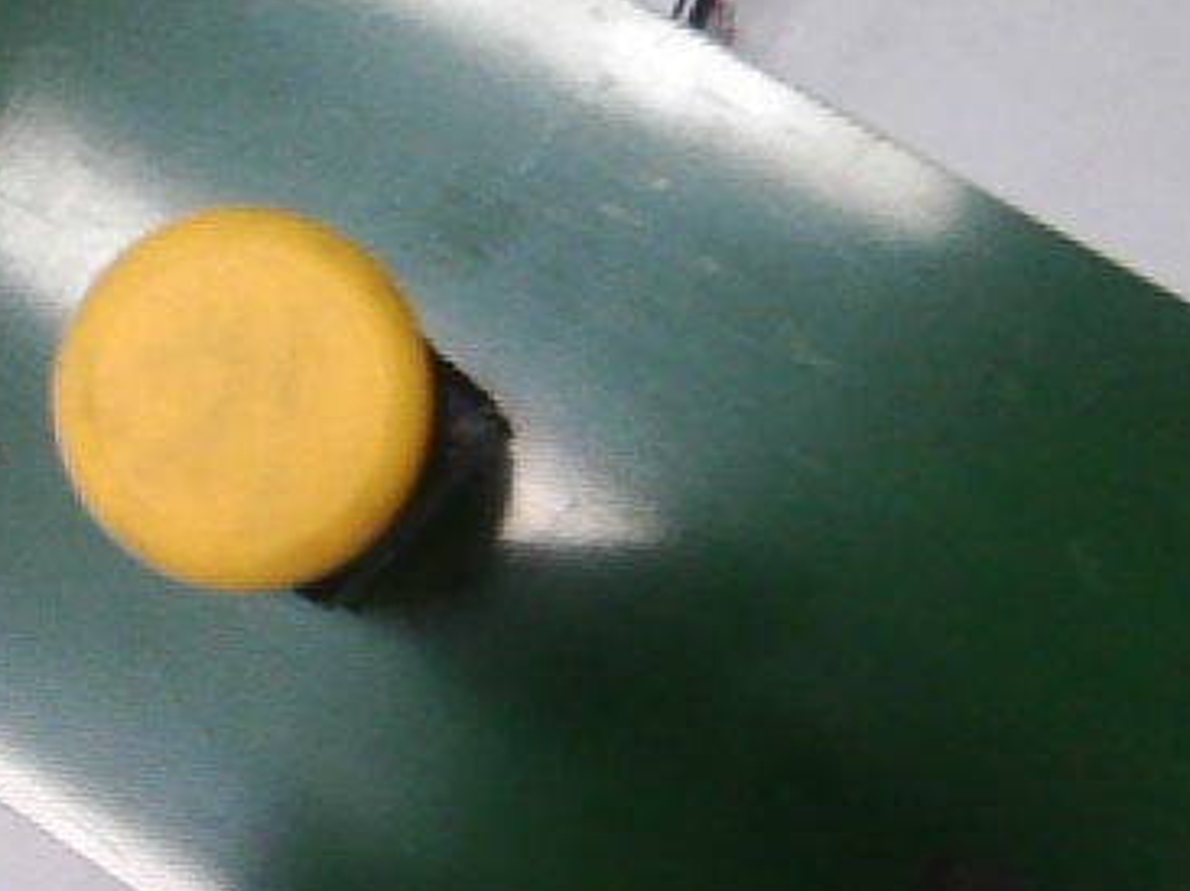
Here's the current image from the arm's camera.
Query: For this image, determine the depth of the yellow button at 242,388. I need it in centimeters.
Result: 13.1 cm
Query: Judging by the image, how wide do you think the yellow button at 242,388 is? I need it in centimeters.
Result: 3.1 cm
